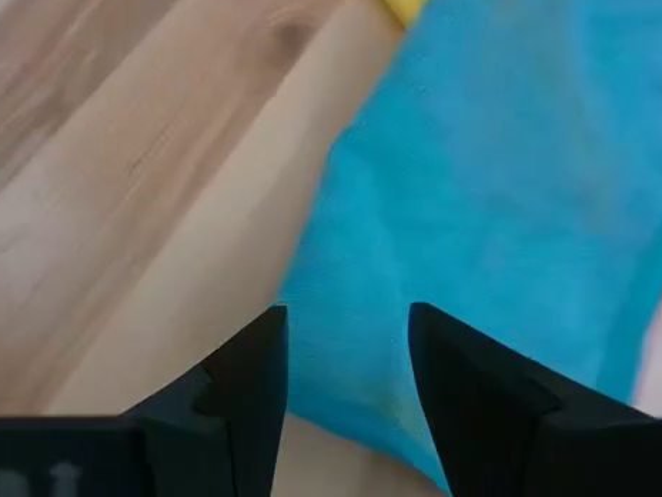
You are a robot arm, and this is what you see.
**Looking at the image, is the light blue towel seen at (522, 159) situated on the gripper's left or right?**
Right.

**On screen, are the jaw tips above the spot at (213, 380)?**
Yes.

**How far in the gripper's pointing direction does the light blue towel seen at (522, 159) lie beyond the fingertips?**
8.4 cm.

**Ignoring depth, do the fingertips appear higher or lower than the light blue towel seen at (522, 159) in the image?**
Lower.

